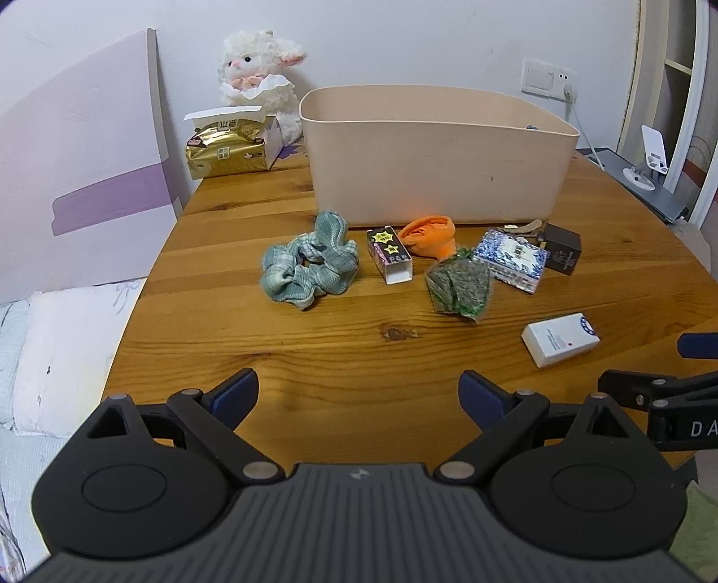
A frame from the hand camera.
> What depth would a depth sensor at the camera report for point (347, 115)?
40.8 centimeters
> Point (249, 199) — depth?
40.1 centimeters
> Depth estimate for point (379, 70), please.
56.7 centimeters
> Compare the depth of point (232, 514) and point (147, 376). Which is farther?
Point (147, 376)
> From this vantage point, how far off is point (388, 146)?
25.9 centimeters
